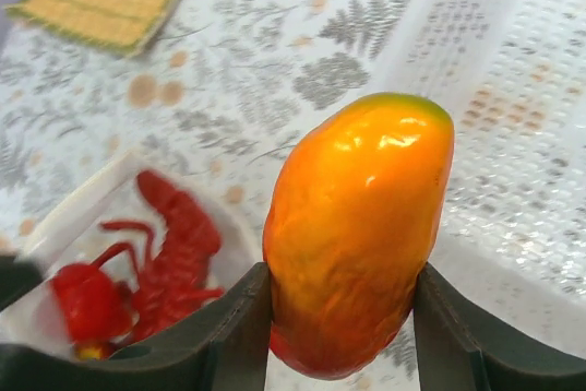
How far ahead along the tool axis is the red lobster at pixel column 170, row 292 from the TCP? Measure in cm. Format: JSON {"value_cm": 7.3}
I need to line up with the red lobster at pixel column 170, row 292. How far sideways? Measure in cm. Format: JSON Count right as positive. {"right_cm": -12.6}
